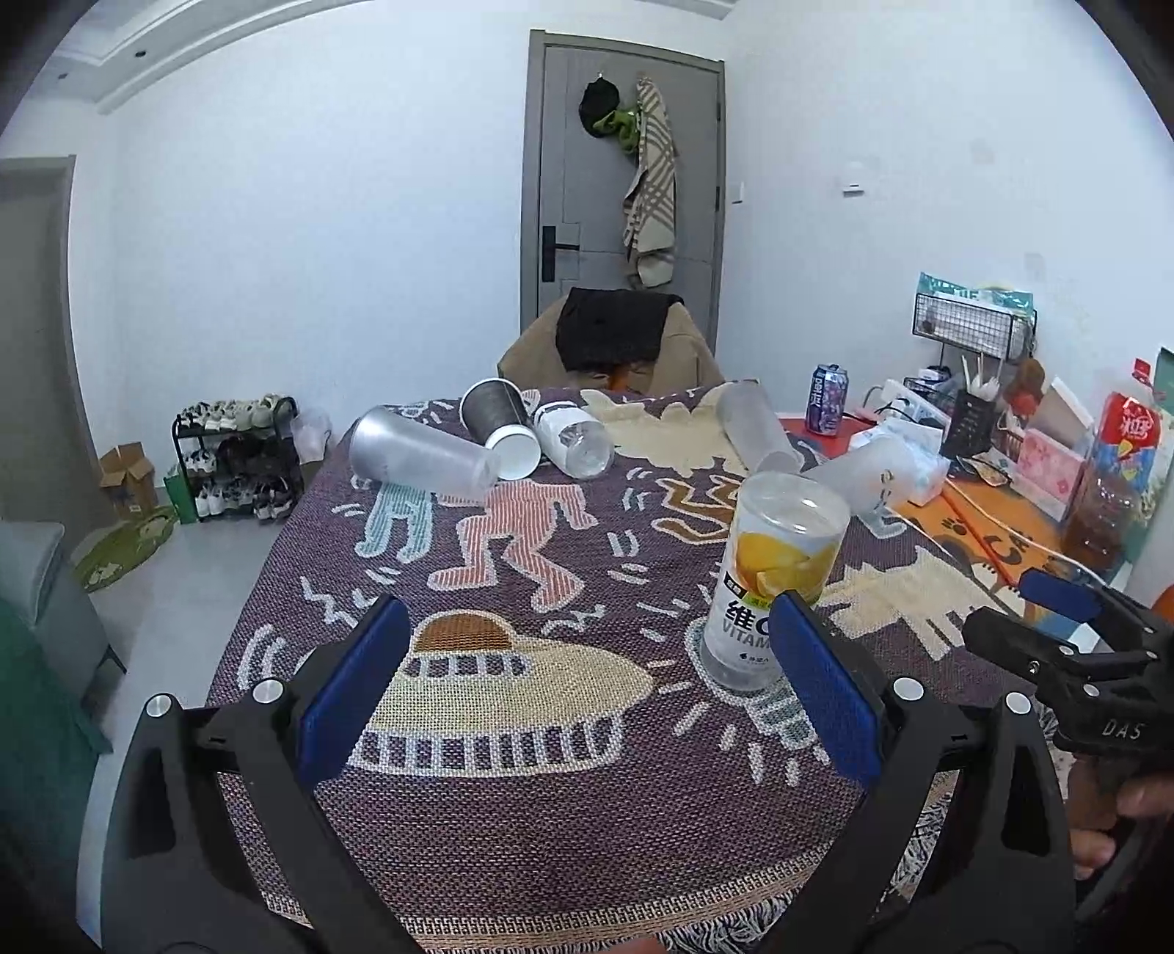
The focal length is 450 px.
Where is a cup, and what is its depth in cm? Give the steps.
Position in the image: (393, 448)
Endpoints: (412, 487), (435, 429)
Span in pixels = sqrt((435 - 412)^2 + (487 - 429)^2) = 62 px
Physical span: about 6.7 cm
Depth = focal length * physical span / span in pixels = 450 * 6.7 / 62 = 48.6 cm
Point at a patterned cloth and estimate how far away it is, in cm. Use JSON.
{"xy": [552, 776], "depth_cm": 20.4}
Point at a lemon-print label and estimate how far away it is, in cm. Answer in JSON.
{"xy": [764, 564], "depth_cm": 20.9}
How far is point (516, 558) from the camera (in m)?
0.38
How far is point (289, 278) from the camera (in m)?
1.48
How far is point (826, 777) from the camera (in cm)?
18.9
